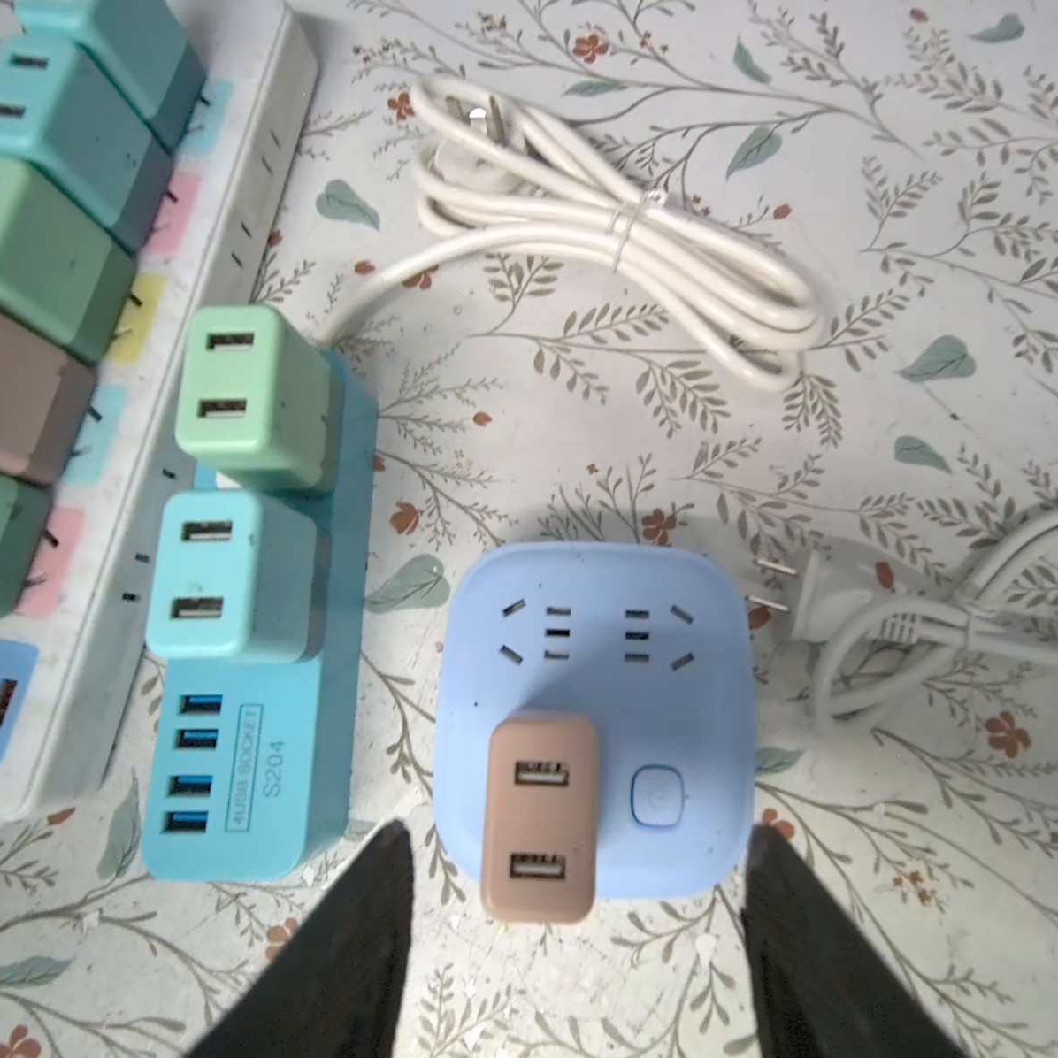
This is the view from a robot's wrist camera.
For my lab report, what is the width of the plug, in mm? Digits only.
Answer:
25
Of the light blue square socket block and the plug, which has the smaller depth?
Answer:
plug
